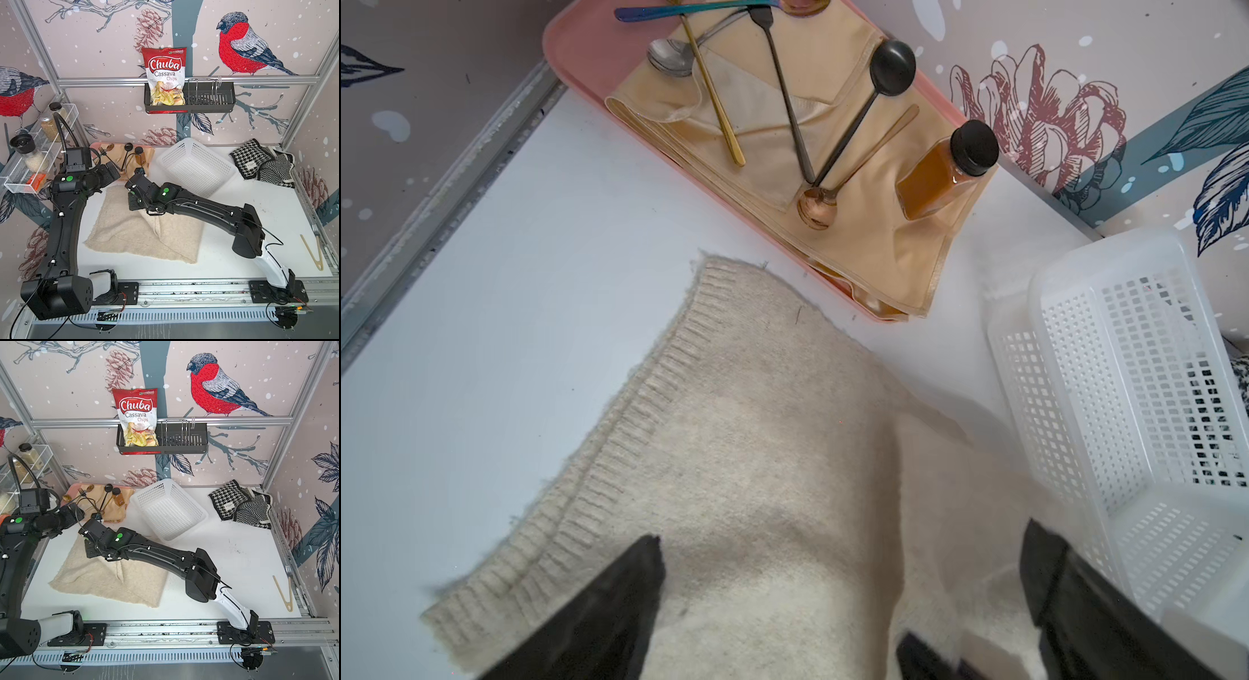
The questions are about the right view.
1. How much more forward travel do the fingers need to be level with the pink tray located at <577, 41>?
322 millimetres ahead.
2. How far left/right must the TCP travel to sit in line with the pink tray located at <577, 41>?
Something like 220 millimetres left.
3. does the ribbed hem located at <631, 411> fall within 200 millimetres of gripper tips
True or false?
false
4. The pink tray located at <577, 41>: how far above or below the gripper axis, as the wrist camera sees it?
Just 148 millimetres up.
